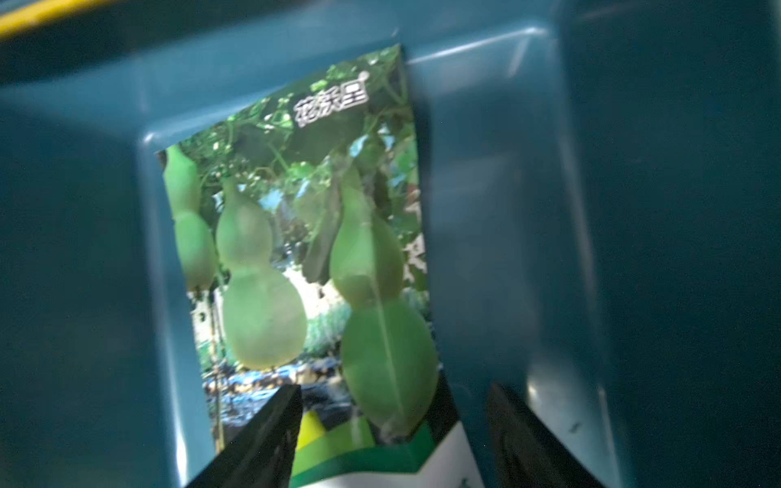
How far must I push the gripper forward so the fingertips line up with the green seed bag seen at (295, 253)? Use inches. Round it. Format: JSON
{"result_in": 1}
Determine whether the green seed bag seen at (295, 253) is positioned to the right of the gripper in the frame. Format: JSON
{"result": false}
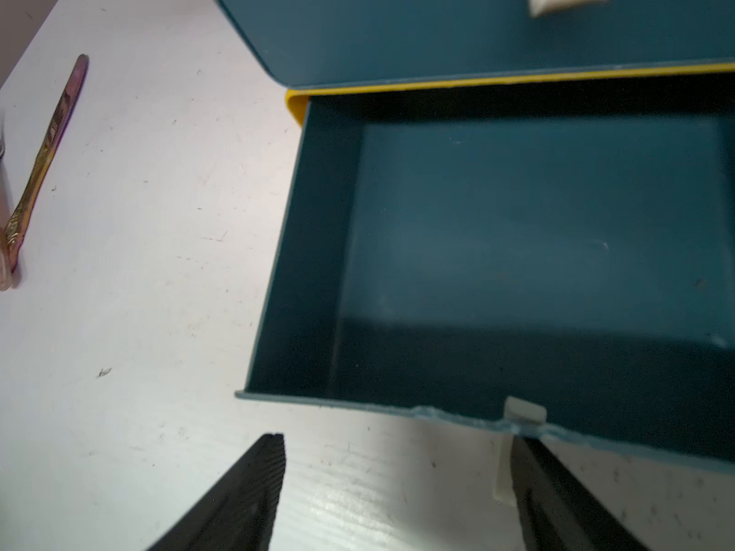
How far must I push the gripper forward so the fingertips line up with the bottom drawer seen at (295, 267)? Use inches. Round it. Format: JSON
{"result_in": 2}
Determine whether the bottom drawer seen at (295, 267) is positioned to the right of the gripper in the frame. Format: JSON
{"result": false}
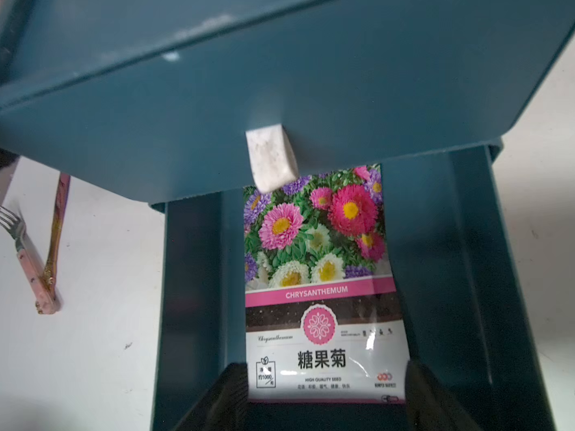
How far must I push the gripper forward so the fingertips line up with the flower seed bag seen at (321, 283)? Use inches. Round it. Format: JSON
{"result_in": 3}
